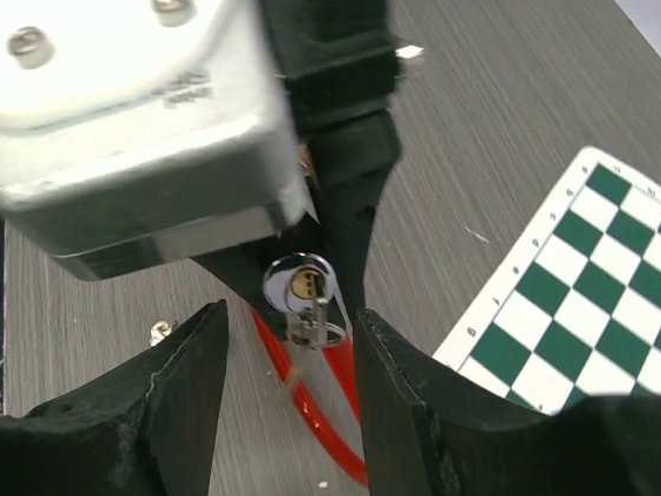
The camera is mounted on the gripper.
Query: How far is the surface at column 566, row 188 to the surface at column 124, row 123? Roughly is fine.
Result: ~0.49 m
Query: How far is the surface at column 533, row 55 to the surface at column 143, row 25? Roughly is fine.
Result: ~0.60 m
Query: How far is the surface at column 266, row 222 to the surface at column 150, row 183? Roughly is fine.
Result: ~0.02 m
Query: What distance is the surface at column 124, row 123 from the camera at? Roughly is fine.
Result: ~0.06 m
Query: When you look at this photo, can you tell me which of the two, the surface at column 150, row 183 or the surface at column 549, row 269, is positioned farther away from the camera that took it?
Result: The surface at column 549, row 269
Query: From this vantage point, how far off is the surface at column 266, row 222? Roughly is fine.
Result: ~0.08 m
